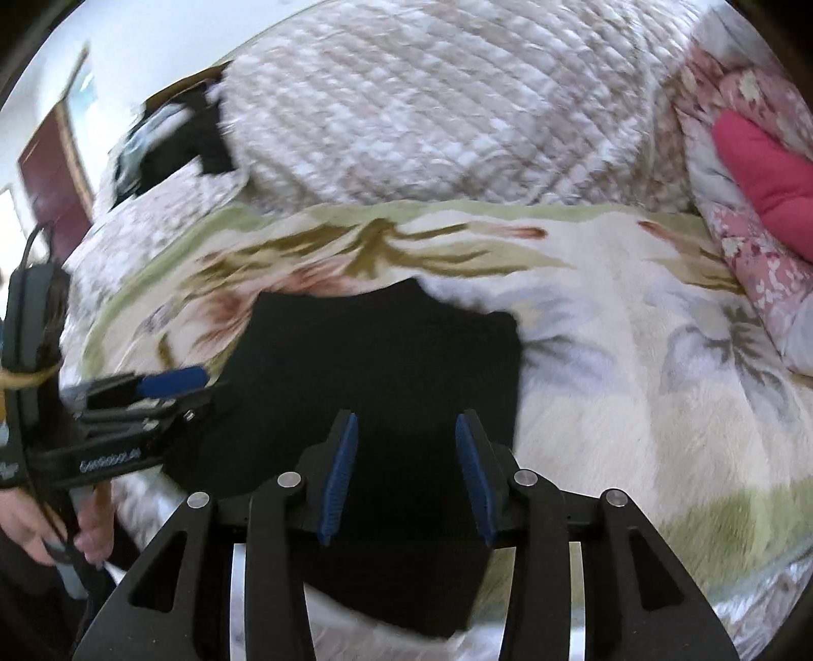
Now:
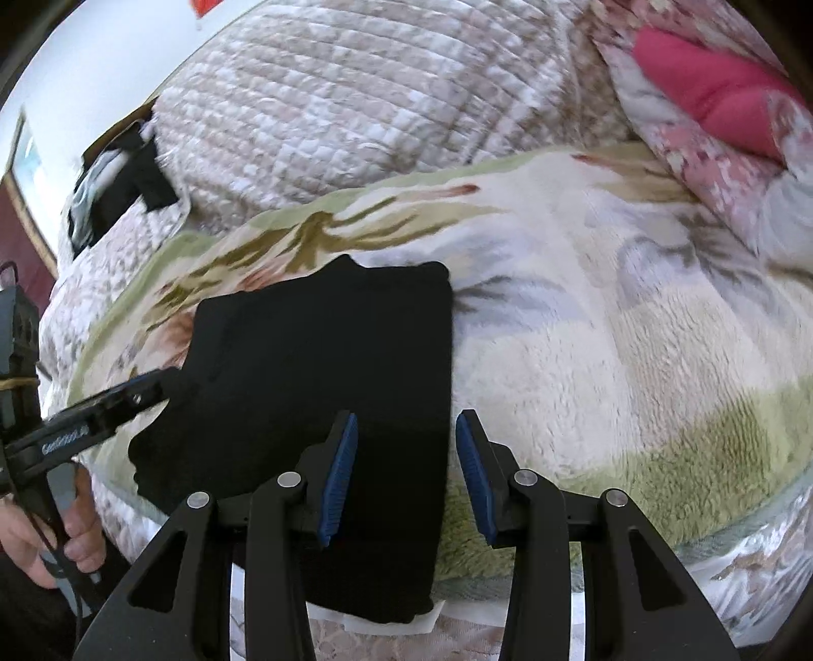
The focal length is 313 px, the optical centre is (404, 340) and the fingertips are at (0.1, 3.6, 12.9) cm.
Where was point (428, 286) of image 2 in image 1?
[502, 334]
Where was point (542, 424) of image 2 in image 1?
[584, 486]
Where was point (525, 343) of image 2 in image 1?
[579, 409]
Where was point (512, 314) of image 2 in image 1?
[570, 377]
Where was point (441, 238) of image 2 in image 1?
[510, 282]
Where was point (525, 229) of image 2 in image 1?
[588, 292]
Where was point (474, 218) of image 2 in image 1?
[543, 269]
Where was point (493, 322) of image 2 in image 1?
[554, 382]
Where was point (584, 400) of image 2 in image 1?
[619, 470]
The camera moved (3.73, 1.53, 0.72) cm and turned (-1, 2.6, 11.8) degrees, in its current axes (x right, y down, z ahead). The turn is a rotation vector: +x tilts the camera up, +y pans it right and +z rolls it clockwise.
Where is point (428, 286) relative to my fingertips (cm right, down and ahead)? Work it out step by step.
In image 1: (502, 334)
Lens distortion: small
Without the rotation = (502, 334) rotated by (1, -2.6, -11.8) degrees = (483, 310)
Disparity in x = 483 - 428 = 55 px
Pixels from centre = 483 - 404 = 79 px
Depth = (focal length × move right - pixels from centre × move ahead) / disparity = (313 × 3.73 - 79 × 0.72) / 55 = (1167.49 - 56.88) / 55 = 1110.61 / 55 = 20.2 cm
Right of the camera = (x - centre x) × depth / focal length = (428 - 404) × 20.2 / 313 = 1.5 cm
Down from the camera = (y - centre y) × depth / focal length = (286 - 340) × 20.2 / 313 = -3.5 cm
From the fingertips = (right, down, depth) - fingertips = (1.5, -3.5, 20.2) - (0.1, 3.6, 12.9) = (1.4, -7.1, 7.3) cm
Between the fingers? no
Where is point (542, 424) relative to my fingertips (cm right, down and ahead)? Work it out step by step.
In image 1: (584, 486)
Lens distortion: too large to triangulate
Depth ≈ 12.6 cm
Right of the camera ≈ 6.1 cm
Down from the camera ≈ 3.7 cm
From the fingertips = (right, down, depth) - fingertips = (6.1, 3.7, 12.6) - (0.1, 3.6, 12.9) = (6.0, 0.1, -0.3) cm
Between the fingers? no
